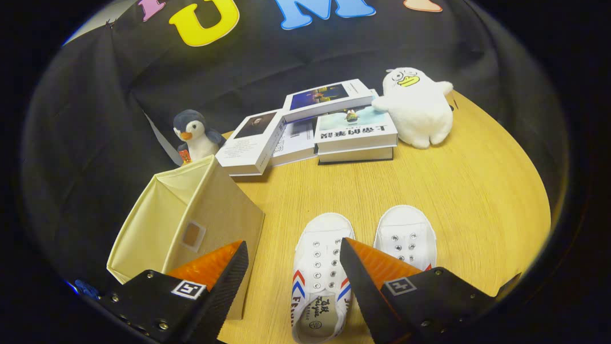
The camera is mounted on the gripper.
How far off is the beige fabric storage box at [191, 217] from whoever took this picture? 180 millimeters.
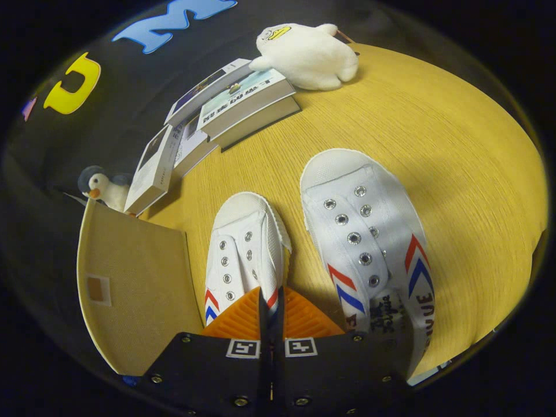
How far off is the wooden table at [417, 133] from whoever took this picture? 162 millimeters.
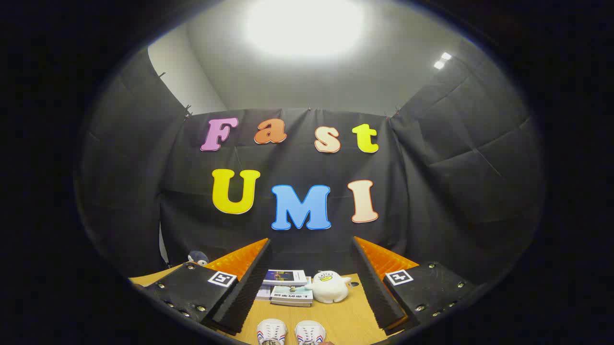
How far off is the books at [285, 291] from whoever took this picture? 487 millimeters.
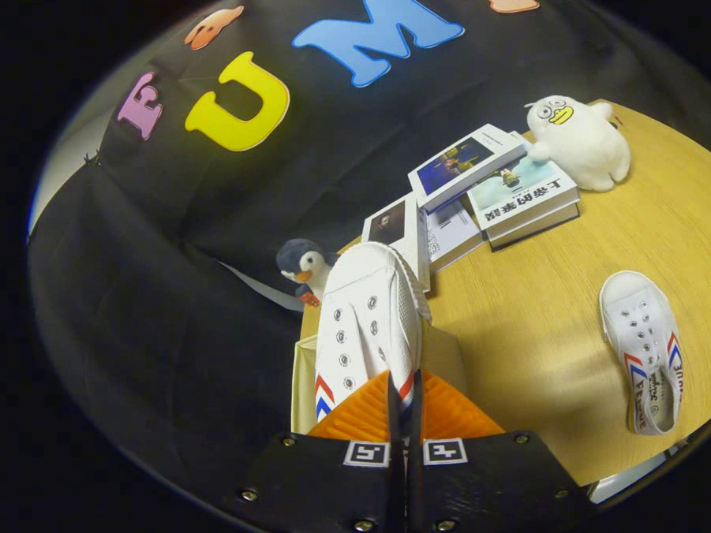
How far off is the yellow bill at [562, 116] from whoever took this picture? 227 millimeters.
